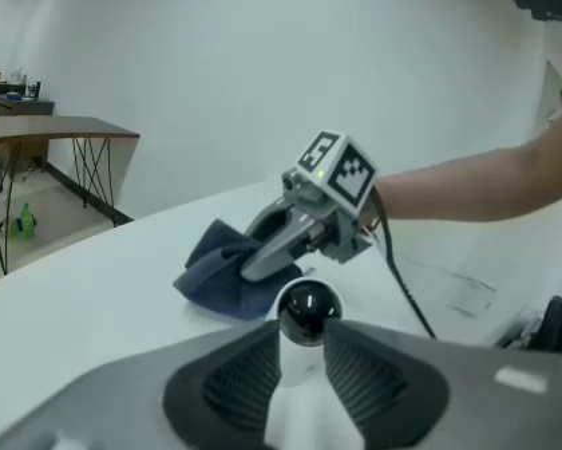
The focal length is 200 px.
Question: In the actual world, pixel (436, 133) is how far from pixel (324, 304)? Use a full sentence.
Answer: Taking depth into account, pixel (436, 133) and pixel (324, 304) are 1.124 meters apart.

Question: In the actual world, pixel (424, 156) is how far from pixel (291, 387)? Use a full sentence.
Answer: Taking depth into account, pixel (424, 156) and pixel (291, 387) are 1.125 meters apart.

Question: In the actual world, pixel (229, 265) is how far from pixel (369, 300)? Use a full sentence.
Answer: Taking depth into account, pixel (229, 265) and pixel (369, 300) are 0.332 meters apart.

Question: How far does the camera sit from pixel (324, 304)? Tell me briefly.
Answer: Pixel (324, 304) lies at roughly 0.166 meters from the camera.

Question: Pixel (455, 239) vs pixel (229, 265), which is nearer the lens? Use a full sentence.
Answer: In the comparison between pixel (455, 239) and pixel (229, 265), the closer to the camera is pixel (229, 265).

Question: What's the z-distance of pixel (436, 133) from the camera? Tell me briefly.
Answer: Judging by eye, pixel (436, 133) is 0.807 meters from the camera.

